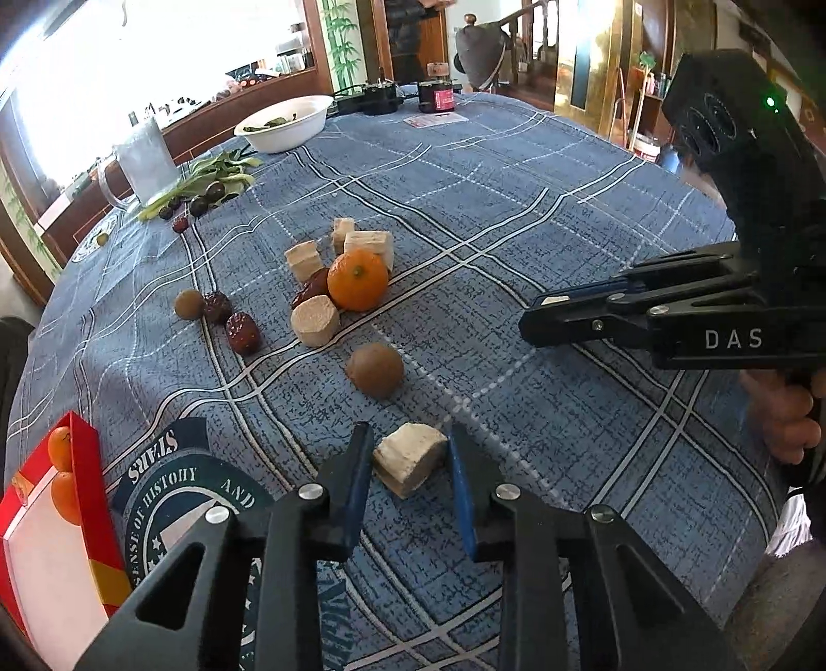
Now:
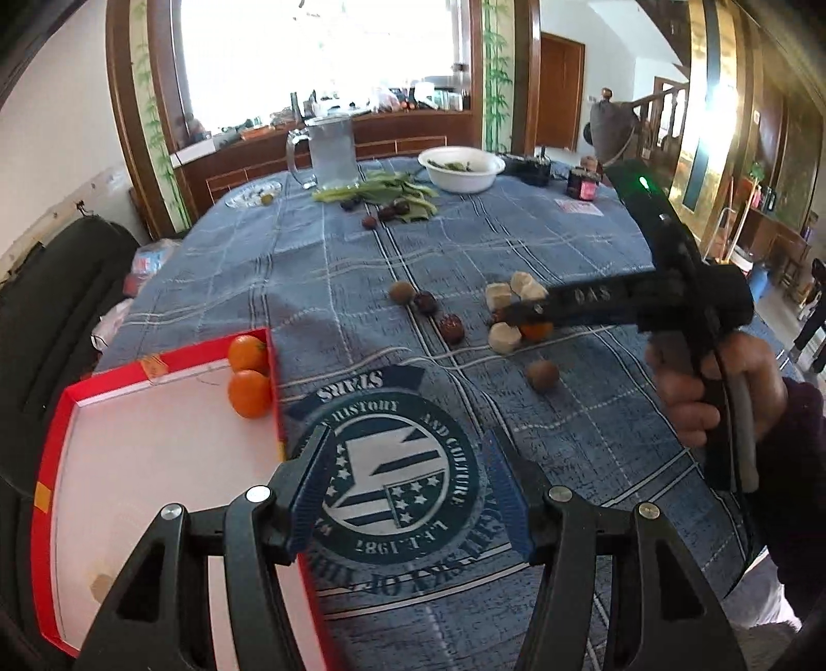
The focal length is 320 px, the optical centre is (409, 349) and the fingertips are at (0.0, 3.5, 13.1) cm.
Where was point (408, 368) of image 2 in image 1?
[190, 421]
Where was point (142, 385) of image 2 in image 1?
[21, 513]
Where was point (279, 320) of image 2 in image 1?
[94, 388]
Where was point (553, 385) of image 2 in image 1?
[398, 378]
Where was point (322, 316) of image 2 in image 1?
[116, 371]
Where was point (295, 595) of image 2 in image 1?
out of view
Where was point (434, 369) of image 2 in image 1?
[215, 415]
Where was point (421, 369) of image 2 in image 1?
[202, 419]
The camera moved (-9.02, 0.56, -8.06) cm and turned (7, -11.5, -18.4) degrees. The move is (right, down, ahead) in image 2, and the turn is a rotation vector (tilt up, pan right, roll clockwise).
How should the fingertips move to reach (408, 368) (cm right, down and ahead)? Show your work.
Match in image 1: (190, 421)
Lens distortion: too large to triangulate
Estimated depth ≈ 22.6 cm
Right of the camera = (x - centre x) · depth / focal length = (408 - 409) · 22.6 / 320 = -0.1 cm
Down from the camera = (y - centre y) · depth / focal length = (368 - 349) · 22.6 / 320 = 1.3 cm
Offset = (right, down, depth) - fingertips = (-0.1, 1.3, 22.6) - (0.0, 3.5, 13.1) = (-0.1, -2.2, 9.5) cm
Between the fingers? no
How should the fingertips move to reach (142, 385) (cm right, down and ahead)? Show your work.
Match in image 1: (21, 513)
Lens distortion: large, but it has little effect on this depth
Corrected for the turn = (21, 513) rotated by (-7, 11.5, 18.4) degrees = (108, 421)
Parallax in y = 421 - 385 = 36 px
Pixels from centre = 421 - 349 = 72 px
Depth = (focal length · move down - pixels from centre · move ahead) / parallax = (320 · 0.56 - 72 · (-8.06)) / 36 = (179.2 - (-580.32)) / 36 = 759.52 / 36 = 21.1 cm
Right of the camera ≈ -24.1 cm
Down from the camera ≈ 3.2 cm
Offset = (right, down, depth) - fingertips = (-24.1, 3.2, 21.1) - (0.0, 3.5, 13.1) = (-24.1, -0.3, 8.0) cm
Between the fingers? no
